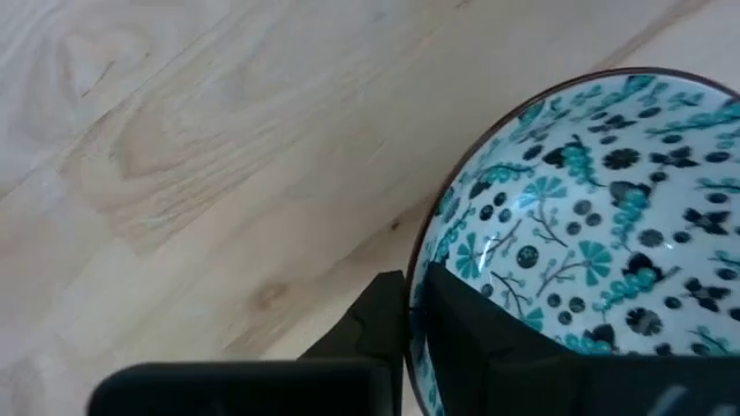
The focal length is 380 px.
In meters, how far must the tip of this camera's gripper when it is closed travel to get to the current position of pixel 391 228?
0.039

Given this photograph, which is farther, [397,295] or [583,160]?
[583,160]

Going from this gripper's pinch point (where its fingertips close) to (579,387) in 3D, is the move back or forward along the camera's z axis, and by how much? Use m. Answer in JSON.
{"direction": "back", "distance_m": 0.074}

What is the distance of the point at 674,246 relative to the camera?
133mm

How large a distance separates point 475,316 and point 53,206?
0.156 meters

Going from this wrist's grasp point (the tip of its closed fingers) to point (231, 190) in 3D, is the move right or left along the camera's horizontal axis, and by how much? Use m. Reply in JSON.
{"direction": "left", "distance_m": 0.063}

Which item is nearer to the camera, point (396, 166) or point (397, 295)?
point (397, 295)

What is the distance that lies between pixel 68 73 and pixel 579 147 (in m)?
0.178

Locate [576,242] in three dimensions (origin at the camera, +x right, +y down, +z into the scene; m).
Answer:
(0.077, 0.012, 0.141)

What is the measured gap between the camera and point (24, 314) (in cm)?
14.8

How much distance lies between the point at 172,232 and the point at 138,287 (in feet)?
0.091

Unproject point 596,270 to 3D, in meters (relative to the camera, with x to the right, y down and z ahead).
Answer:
(0.085, 0.023, 0.142)

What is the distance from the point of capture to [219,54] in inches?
5.07

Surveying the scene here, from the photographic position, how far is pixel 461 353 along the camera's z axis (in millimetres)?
69

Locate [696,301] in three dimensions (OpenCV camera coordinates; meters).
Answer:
(0.113, 0.031, 0.129)

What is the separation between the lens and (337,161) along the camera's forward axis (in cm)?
13.9

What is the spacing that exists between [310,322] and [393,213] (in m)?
0.058

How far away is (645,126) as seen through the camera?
11.7 centimetres

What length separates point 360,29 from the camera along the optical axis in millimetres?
129

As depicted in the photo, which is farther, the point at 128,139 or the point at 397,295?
the point at 128,139

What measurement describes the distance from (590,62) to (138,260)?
186mm

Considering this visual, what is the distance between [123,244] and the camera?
0.470 ft

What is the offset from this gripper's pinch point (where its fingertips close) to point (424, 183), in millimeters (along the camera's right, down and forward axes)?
(10, -30, 34)

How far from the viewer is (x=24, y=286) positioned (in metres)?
0.145
